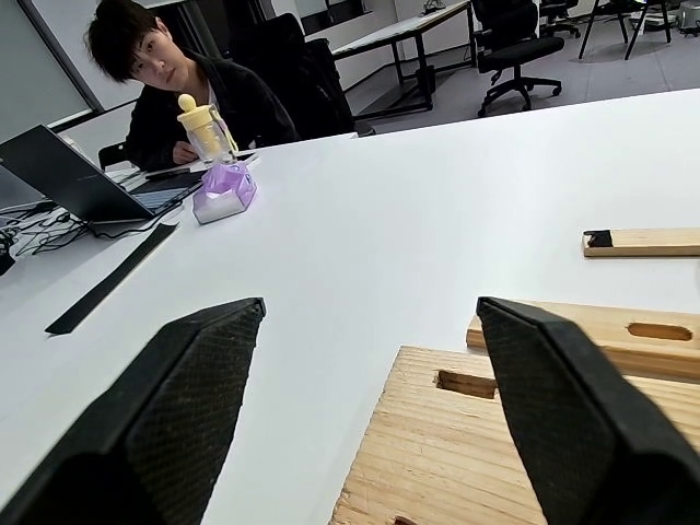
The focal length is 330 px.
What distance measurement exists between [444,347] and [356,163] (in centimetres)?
46.6

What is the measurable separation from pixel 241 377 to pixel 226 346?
0.039 ft

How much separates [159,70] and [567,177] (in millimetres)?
1082

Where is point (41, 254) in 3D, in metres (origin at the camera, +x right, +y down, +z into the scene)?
(-0.741, -0.069, 0.765)

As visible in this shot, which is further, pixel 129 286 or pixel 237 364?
pixel 129 286

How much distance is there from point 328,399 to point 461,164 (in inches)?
15.67

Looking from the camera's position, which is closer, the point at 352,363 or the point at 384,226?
the point at 352,363

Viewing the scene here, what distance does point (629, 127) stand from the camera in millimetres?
434

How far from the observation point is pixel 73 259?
26.11 inches

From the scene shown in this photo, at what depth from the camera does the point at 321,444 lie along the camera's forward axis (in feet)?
0.74

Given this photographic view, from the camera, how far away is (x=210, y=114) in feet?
2.42

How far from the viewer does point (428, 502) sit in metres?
0.16

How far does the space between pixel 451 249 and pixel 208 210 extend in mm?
447

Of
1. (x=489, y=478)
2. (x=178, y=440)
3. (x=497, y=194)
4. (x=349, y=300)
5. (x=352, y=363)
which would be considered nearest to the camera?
(x=178, y=440)

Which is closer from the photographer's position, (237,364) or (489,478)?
(237,364)

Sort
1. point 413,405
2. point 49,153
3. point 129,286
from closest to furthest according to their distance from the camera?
point 413,405 < point 129,286 < point 49,153

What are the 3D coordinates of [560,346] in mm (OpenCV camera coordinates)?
(39, 12, 64)

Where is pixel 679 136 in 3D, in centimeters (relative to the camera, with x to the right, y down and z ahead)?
(37.7, -17.5, 38.6)

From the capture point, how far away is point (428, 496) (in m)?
0.17

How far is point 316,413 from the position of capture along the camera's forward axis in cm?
24.5

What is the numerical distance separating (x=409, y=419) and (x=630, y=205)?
1.011ft

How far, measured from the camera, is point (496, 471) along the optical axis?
165mm

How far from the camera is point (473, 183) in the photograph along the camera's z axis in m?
0.44
